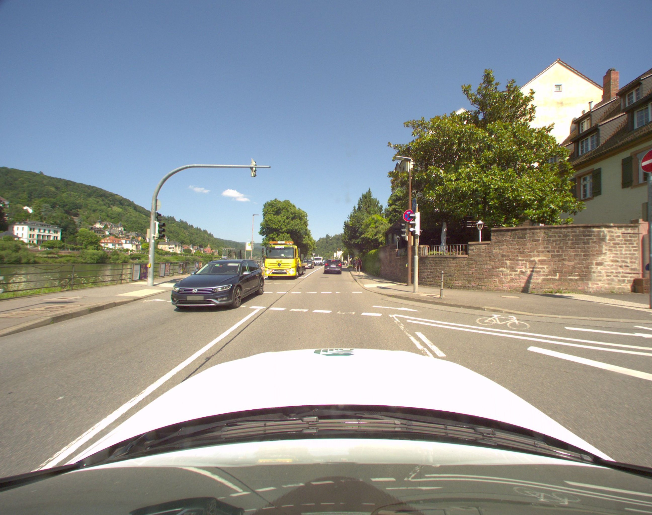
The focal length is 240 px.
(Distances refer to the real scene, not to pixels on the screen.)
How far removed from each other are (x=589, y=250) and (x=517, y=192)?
307cm

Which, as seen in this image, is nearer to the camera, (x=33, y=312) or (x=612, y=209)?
(x=33, y=312)

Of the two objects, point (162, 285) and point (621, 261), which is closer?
point (621, 261)

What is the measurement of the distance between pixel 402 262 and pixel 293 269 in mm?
8107

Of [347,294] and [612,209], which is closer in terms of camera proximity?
[347,294]

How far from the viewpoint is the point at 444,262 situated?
11.0m

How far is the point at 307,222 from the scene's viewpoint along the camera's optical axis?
2597 inches

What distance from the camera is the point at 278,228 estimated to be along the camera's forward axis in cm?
6207

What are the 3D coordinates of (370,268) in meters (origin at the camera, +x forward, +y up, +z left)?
(25.09, -1.23, -4.14)

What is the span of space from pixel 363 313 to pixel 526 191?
9.32 meters

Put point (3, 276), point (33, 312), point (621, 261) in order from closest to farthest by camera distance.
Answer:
1. point (33, 312)
2. point (3, 276)
3. point (621, 261)

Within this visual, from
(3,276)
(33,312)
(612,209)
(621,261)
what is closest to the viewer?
(33,312)

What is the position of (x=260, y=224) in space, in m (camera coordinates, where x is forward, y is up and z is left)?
(61.31, 7.90, 17.51)

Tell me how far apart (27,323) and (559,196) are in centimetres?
1818

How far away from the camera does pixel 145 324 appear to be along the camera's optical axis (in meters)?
5.79

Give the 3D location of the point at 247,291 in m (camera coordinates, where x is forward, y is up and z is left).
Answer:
(8.69, -1.26, 2.95)

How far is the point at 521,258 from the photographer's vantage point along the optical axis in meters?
9.25

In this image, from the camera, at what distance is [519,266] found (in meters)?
9.30

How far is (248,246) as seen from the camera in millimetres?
32782

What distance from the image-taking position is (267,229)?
62.8 m

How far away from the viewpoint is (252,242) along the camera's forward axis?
32.0m

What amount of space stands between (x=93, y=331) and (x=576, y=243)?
14.5 metres

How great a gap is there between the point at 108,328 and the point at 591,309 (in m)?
11.7
